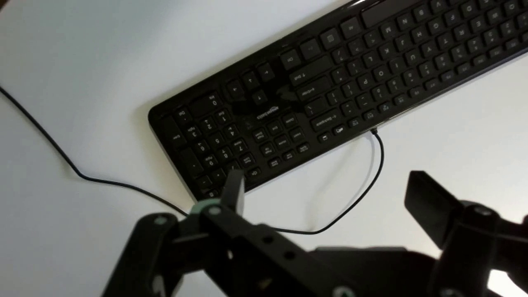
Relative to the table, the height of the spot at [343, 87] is 21 mm.
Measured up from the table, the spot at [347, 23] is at 16 mm.
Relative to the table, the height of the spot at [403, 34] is 16 mm.
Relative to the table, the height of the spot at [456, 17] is 18 mm.
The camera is 352 mm above the table.
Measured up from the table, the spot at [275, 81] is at 15 mm.
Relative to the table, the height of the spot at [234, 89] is 18 mm.
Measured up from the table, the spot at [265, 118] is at 19 mm.
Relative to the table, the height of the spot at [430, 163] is 0 mm.
